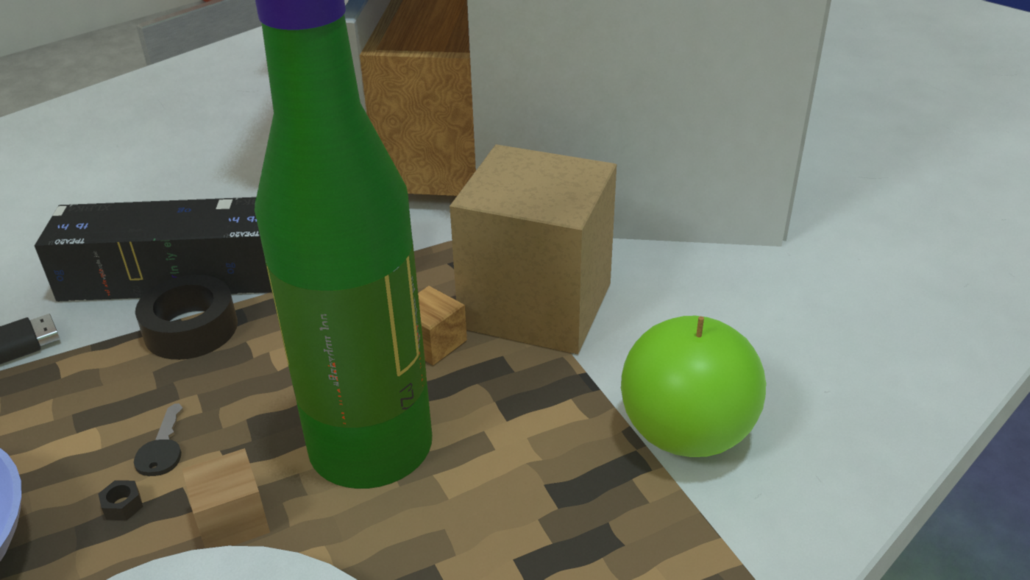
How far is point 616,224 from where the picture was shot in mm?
592

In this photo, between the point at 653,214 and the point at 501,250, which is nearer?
the point at 501,250

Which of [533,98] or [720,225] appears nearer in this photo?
[533,98]

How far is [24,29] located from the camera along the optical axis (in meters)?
3.12

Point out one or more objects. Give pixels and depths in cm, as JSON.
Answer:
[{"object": "key", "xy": [160, 447], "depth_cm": 46.1}, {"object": "block", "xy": [441, 324], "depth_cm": 49.7}]

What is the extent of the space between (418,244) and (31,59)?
9.804 ft

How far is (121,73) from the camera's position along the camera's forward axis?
9.836 feet

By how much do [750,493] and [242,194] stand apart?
39.0 centimetres

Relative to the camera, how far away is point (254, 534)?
0.42 m

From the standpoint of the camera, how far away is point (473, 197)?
486 mm

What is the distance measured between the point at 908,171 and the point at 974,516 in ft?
3.77

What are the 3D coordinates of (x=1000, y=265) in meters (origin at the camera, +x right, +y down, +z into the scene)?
(0.286, -0.015, 0.569)

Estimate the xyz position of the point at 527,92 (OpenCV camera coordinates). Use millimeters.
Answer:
(7, -111, 544)

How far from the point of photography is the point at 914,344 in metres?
0.52

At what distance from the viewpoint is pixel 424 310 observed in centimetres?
50.2

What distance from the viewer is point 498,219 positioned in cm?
47.6

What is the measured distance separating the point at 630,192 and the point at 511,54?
11.1 centimetres

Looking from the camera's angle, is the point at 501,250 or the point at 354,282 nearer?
the point at 354,282
